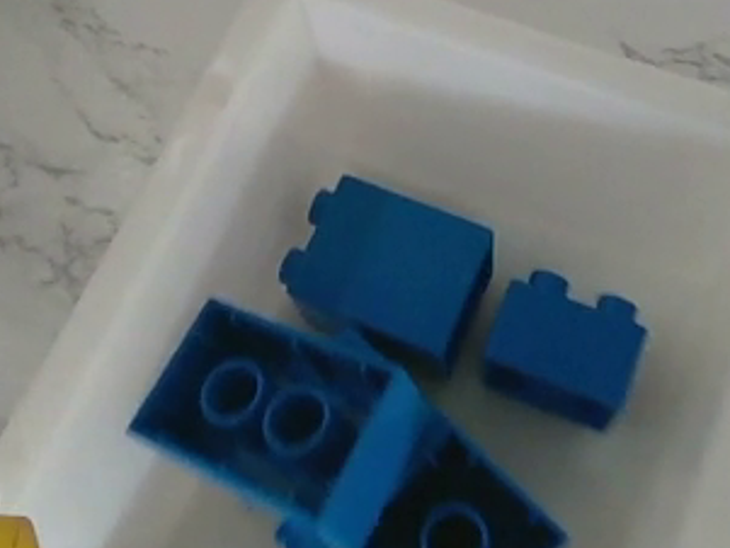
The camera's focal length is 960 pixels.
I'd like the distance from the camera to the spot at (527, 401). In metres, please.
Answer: 0.23 m
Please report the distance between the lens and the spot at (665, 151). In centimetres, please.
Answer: 18 cm
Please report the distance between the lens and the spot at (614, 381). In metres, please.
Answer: 0.20 m
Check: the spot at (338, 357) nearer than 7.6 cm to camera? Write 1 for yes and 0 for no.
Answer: 0
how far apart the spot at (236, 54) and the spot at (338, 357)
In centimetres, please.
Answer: 6 cm
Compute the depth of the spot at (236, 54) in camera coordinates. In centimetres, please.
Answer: 19 cm
